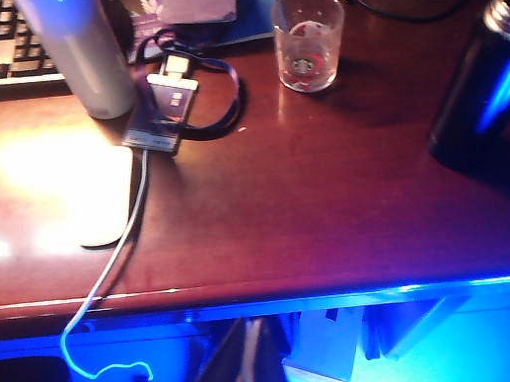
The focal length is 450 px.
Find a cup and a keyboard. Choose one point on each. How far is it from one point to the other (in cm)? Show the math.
Cup: pixel (308, 17), depth ≈ 51.9 cm
Keyboard: pixel (9, 56), depth ≈ 54.6 cm
Offset across the image ≈ 36.4 cm
Depth offset = 54.6 − 51.9 = 2.7 cm
Straight-line distance = √(offset across the image² + depth offset²) = √(36.4² + 2.7²) = 36.5 cm
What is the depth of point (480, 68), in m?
0.369
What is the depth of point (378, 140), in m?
0.502
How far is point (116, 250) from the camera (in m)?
0.432
